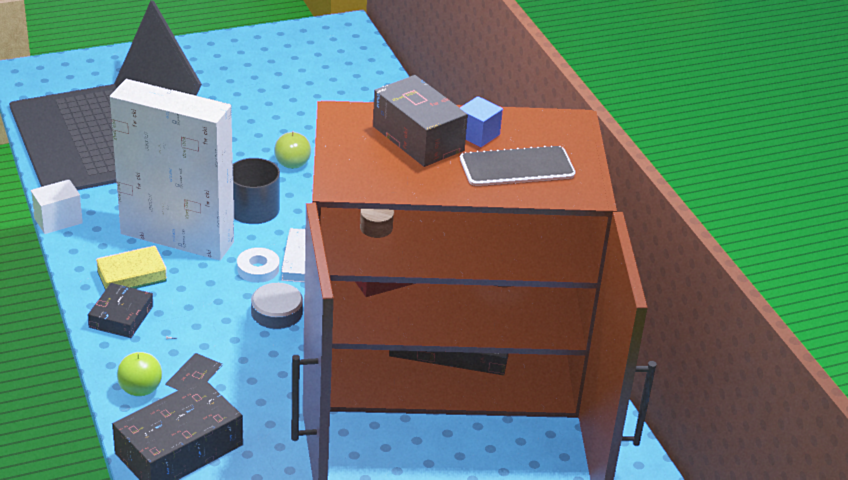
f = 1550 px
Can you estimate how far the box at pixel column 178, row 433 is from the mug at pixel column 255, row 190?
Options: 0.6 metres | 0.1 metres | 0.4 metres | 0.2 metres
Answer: 0.6 metres
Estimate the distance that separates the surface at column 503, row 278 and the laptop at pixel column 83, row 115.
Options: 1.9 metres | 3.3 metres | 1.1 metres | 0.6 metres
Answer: 1.1 metres
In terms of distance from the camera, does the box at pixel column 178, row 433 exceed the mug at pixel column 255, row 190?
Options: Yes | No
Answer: No
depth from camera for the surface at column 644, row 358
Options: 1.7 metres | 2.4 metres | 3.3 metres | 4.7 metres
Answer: 2.4 metres
